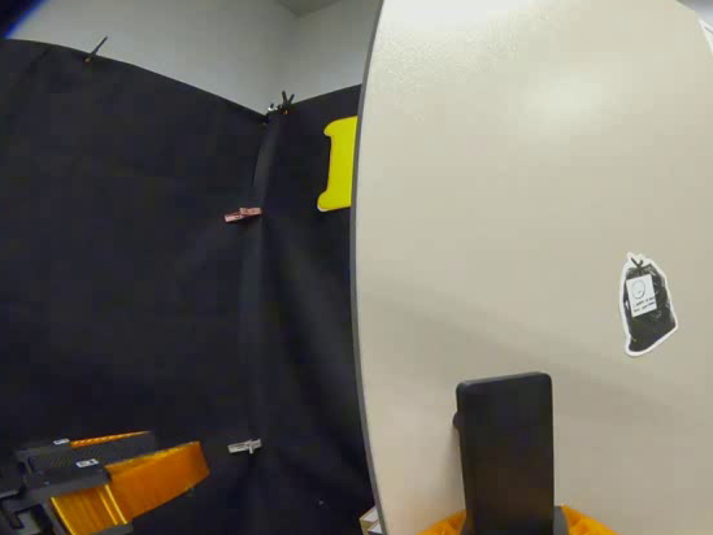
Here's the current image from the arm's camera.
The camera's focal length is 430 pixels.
Between point [509, 251] and point [333, 446], the greater distance from the camera belongs to point [333, 446].
The camera is separated from point [508, 433] by 0.110 m.
The nearer to the camera, of point [261, 407] and point [579, 169], is point [579, 169].
Along the camera's viewing axis, point [235, 242] is 1.031 m out.
Going straight from point [509, 251] to point [261, 407] covers 0.950 m.
